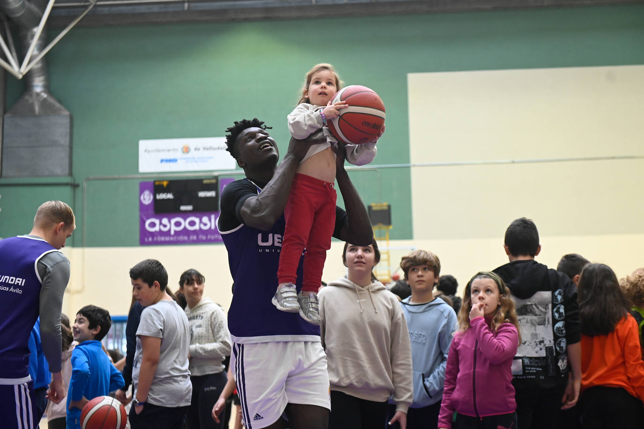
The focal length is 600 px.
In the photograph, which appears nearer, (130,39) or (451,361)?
(451,361)

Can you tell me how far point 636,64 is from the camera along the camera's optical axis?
10617 mm

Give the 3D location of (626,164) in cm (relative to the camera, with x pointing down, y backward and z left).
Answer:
(-84, -1010, -511)

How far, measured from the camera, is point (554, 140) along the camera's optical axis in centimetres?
1034

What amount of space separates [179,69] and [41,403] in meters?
8.13

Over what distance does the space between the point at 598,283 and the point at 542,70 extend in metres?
7.44

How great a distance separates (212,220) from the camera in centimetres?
1041

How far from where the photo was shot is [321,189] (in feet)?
8.14

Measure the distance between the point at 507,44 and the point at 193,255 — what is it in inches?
262

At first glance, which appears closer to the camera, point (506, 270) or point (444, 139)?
point (506, 270)

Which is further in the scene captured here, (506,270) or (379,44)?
(379,44)

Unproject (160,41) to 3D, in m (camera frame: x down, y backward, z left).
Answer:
(-3.20, -11.13, 2.99)

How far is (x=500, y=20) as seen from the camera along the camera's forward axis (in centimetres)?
1083

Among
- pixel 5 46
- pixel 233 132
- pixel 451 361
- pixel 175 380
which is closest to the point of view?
pixel 233 132

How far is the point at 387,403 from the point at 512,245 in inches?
52.2

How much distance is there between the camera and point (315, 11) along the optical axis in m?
11.0

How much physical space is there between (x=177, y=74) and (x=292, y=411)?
9.60 m

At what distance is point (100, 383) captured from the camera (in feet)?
14.5

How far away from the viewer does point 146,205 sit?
10453mm

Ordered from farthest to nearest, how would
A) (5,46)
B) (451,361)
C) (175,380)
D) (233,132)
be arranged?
(5,46)
(175,380)
(451,361)
(233,132)

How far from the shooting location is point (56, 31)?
11148 mm

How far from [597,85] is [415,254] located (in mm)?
7864

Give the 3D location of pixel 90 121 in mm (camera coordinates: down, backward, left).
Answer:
(-1690, -10914, 4192)
